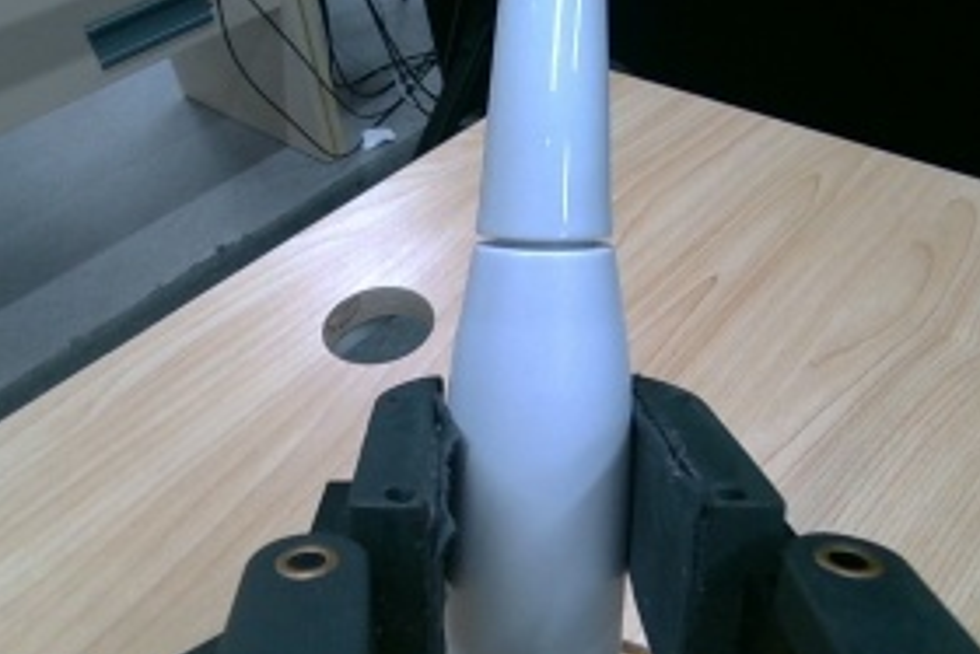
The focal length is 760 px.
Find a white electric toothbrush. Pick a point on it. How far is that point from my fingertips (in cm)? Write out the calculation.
Where the fingertips would meet: at (520, 449), depth ≈ 11.4 cm
White electric toothbrush: at (540, 372), depth ≈ 9.0 cm
Ahead = object depth − fingertip depth = 9.0 − 11.4 = -2.4 cm
Right of the fingertips ≈ 0.0 cm
Down from the fingertips ≈ -1.1 cm
Distance = √(ahead² + right² + down²) = √((-2.4)² + 0.0² + (-1.1)²) = 2.6 cm
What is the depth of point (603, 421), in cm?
9.2
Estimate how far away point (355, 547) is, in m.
0.07
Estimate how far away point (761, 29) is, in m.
1.04
